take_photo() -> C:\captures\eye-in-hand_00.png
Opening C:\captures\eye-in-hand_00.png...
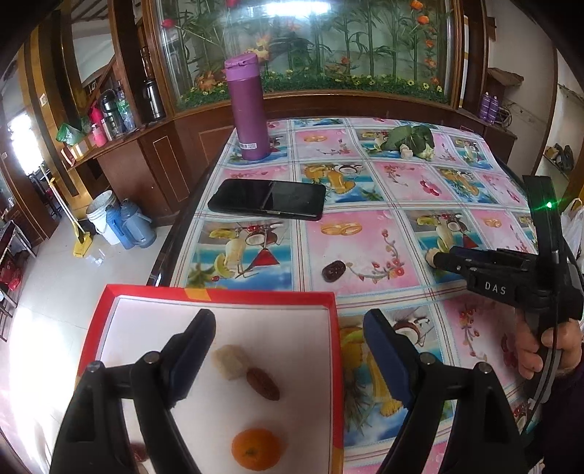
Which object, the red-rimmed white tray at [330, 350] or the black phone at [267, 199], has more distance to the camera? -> black phone
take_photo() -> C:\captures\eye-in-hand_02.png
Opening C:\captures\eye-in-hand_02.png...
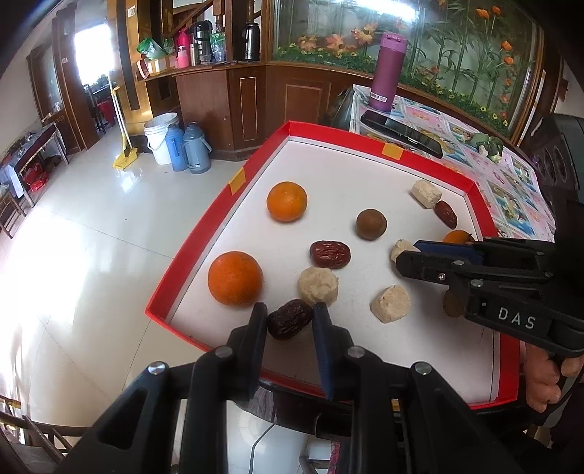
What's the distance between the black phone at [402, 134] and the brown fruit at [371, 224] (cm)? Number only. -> 29.7
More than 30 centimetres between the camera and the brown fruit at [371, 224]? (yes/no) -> no
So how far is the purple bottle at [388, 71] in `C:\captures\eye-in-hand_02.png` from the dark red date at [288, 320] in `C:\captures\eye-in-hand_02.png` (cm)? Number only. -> 57.0
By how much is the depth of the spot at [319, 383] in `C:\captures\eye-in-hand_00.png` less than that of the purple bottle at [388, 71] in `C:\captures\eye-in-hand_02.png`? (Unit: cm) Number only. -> 20.3
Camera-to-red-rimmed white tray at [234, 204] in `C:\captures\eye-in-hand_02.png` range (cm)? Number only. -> 18.1
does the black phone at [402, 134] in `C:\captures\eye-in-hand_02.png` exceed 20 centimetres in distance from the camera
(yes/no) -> yes
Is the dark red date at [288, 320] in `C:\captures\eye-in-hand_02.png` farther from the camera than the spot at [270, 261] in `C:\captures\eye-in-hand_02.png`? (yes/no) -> no
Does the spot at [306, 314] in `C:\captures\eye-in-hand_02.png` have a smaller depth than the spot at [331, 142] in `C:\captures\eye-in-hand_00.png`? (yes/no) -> yes
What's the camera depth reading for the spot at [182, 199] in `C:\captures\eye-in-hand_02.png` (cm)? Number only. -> 131.1
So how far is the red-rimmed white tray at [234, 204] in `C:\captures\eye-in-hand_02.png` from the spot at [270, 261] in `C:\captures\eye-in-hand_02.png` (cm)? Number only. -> 6.1
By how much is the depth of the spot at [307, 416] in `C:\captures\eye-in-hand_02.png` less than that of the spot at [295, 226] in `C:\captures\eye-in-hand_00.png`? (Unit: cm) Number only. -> 17.5
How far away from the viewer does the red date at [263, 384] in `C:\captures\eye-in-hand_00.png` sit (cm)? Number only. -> 15.0
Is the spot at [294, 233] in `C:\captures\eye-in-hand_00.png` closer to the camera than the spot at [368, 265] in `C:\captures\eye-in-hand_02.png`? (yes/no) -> no
